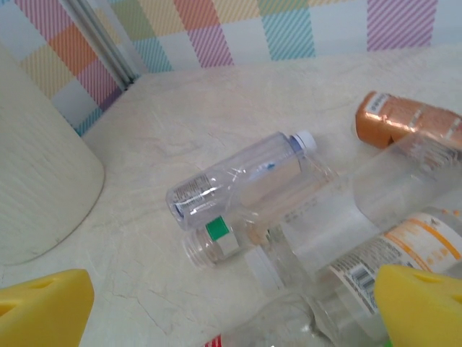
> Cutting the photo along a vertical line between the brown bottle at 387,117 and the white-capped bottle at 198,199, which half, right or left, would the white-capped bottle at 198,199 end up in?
left
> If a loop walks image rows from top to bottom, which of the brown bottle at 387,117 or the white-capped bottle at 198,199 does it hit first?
the brown bottle
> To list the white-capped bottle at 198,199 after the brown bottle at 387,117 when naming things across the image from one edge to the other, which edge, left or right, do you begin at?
right
